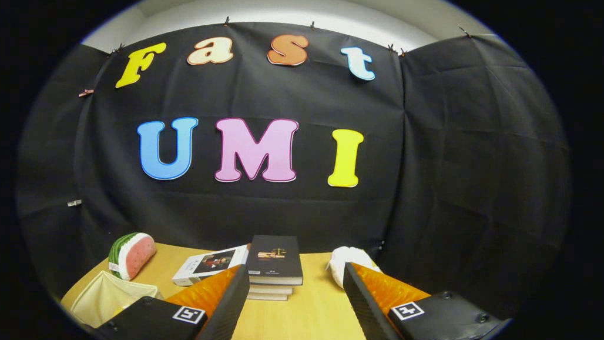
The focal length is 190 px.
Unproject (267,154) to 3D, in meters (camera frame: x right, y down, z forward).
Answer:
(-0.146, -0.078, 0.812)

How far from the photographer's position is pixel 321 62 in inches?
33.20

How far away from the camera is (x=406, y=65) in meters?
0.942

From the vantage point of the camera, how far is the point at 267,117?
80.2 centimetres

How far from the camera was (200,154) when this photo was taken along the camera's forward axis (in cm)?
74.5

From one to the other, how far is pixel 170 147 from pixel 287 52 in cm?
76.2

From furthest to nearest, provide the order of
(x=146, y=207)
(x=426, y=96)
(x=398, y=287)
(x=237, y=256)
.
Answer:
(x=426, y=96), (x=146, y=207), (x=237, y=256), (x=398, y=287)

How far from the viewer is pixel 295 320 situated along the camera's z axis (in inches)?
13.51

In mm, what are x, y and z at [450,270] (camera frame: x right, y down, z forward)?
(665, 474, 534)

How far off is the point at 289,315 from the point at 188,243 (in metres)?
0.635

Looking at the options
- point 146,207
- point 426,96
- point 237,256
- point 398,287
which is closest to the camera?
point 398,287

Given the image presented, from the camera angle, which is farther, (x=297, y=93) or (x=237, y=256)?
(x=297, y=93)

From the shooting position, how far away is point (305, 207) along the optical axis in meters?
0.862

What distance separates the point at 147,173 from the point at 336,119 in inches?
36.95

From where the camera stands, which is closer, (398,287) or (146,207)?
(398,287)

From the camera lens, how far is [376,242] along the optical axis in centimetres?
98.4

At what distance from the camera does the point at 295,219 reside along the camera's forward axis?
2.798ft

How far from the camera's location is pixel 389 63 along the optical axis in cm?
94.5

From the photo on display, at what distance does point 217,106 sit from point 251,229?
64.8cm

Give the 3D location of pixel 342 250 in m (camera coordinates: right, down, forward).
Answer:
(0.134, 0.294, 0.558)

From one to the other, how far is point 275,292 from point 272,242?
208 millimetres

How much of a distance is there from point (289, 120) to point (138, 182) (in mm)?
787

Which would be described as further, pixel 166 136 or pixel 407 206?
pixel 407 206
